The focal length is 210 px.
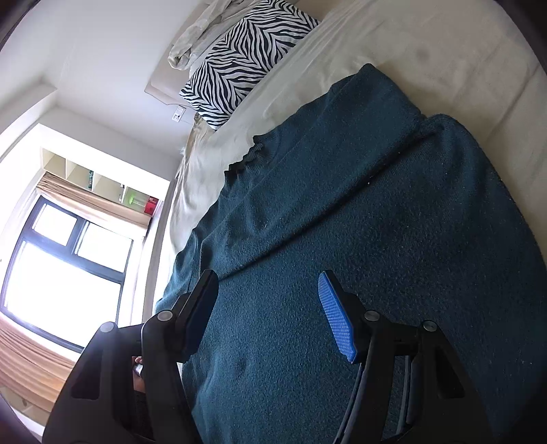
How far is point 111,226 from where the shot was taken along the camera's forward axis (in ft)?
6.661

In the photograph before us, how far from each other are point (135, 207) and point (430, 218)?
2733 mm

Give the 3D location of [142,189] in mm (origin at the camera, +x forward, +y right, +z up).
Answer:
(2026, -1412, 361)

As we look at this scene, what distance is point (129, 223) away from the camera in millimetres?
2066

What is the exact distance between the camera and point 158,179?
1.950m

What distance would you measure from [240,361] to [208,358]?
0.107 metres

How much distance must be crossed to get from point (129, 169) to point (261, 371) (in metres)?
2.247

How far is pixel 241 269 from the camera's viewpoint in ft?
0.993

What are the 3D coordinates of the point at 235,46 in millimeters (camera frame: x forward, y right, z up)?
(593, -129, 677)

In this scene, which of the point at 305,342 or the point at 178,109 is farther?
the point at 178,109

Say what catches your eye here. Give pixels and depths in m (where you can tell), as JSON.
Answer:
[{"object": "crumpled white duvet", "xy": [204, 30]}, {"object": "cream bed sheet", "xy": [427, 41]}, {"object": "window", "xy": [57, 269]}, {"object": "dark teal knitted sweater", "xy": [342, 212], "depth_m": 0.197}, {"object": "zebra-print pillow", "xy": [246, 51], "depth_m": 0.590}]

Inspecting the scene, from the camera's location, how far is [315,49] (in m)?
0.379

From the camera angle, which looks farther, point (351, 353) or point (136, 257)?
point (136, 257)

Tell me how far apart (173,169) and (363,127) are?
221.0 centimetres

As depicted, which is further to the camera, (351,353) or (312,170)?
(312,170)

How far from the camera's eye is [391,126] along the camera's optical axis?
16.1cm

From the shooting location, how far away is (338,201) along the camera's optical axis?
0.655ft

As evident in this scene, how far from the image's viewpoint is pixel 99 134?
1.543 metres
